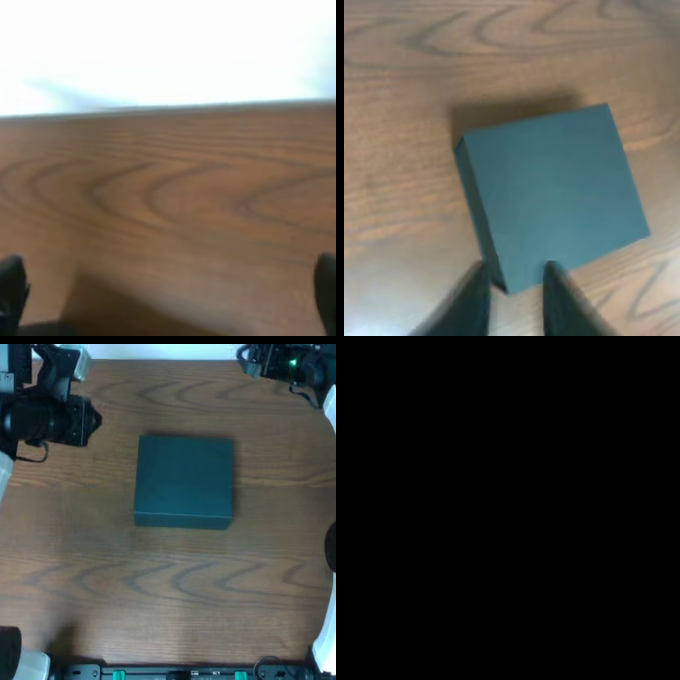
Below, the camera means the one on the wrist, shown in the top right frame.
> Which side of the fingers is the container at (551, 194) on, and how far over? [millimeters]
right by 44 mm
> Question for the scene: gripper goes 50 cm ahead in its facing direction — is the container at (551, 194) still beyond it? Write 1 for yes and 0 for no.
0
